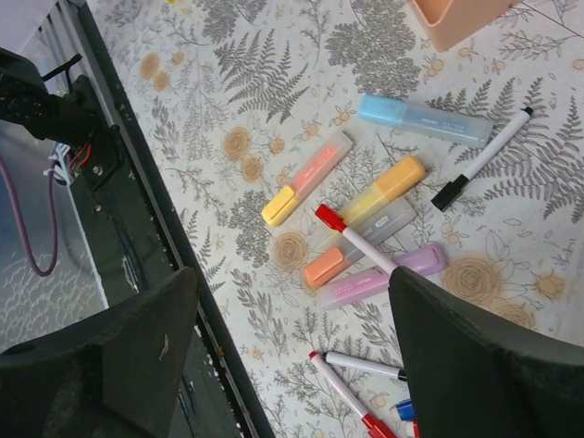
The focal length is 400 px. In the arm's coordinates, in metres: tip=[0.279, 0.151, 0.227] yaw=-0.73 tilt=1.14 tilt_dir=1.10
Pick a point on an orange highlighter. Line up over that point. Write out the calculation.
Orange highlighter: pixel (339, 143)
Where the gripper would land: (423, 292)
Error right in the image ≈ -0.066 m
Error up in the image ≈ 0.142 m
Image right, in the arm's axes = (cos(yaw), sin(yaw)) = (cos(-0.73), sin(-0.73)) = (0.745, -0.667)
Image up, in the arm's axes = (-sin(yaw), cos(yaw)) = (0.667, 0.745)
Move = error right × image right + error up × image up = -0.066 × (0.745, -0.667) + 0.142 × (0.667, 0.745) = (0.046, 0.150) m
Goal = tip + move = (0.279, 0.151) + (0.046, 0.150) = (0.325, 0.301) m
Distance to move = √(0.046² + 0.150²) = 0.157 m
Lined up before moving (within 0.02 m)? 0.157 ≥ 0.02, so no
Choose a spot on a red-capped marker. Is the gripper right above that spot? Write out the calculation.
Red-capped marker: pixel (374, 425)
Where the gripper would land: (423, 292)
Error right in the image ≈ -0.045 m
Error up in the image ≈ -0.110 m
Image right, in the arm's axes = (cos(yaw), sin(yaw)) = (cos(-0.73), sin(-0.73)) = (0.745, -0.667)
Image up, in the arm's axes = (-sin(yaw), cos(yaw)) = (0.667, 0.745)
Move = error right × image right + error up × image up = -0.045 × (0.745, -0.667) + (-0.110) × (0.667, 0.745) = (-0.107, -0.052) m
Goal = tip + move = (0.279, 0.151) + (-0.107, -0.052) = (0.172, 0.099) m
Distance to move = √((-0.107)² + (-0.052)²) = 0.119 m
Lined up (within 0.02 m)? 0.119 ≥ 0.02, so no
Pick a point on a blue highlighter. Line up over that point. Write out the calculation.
Blue highlighter: pixel (466, 130)
Where the gripper would land: (423, 292)
Error right in the image ≈ 0.047 m
Error up in the image ≈ 0.131 m
Image right, in the arm's axes = (cos(yaw), sin(yaw)) = (cos(-0.73), sin(-0.73)) = (0.745, -0.667)
Image up, in the arm's axes = (-sin(yaw), cos(yaw)) = (0.667, 0.745)
Move = error right × image right + error up × image up = 0.047 × (0.745, -0.667) + 0.131 × (0.667, 0.745) = (0.122, 0.066) m
Goal = tip + move = (0.279, 0.151) + (0.122, 0.066) = (0.401, 0.217) m
Distance to move = √(0.122² + 0.066²) = 0.139 m
Lined up before moving (within 0.02 m)? 0.139 ≥ 0.02, so no
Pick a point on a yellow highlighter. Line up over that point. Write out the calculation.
Yellow highlighter: pixel (404, 175)
Where the gripper would land: (423, 292)
Error right in the image ≈ -0.005 m
Error up in the image ≈ 0.099 m
Image right, in the arm's axes = (cos(yaw), sin(yaw)) = (cos(-0.73), sin(-0.73)) = (0.745, -0.667)
Image up, in the arm's axes = (-sin(yaw), cos(yaw)) = (0.667, 0.745)
Move = error right × image right + error up × image up = -0.005 × (0.745, -0.667) + 0.099 × (0.667, 0.745) = (0.062, 0.077) m
Goal = tip + move = (0.279, 0.151) + (0.062, 0.077) = (0.341, 0.228) m
Distance to move = √(0.062² + 0.077²) = 0.099 m
Lined up before moving (within 0.02 m)? 0.099 ≥ 0.02, so no
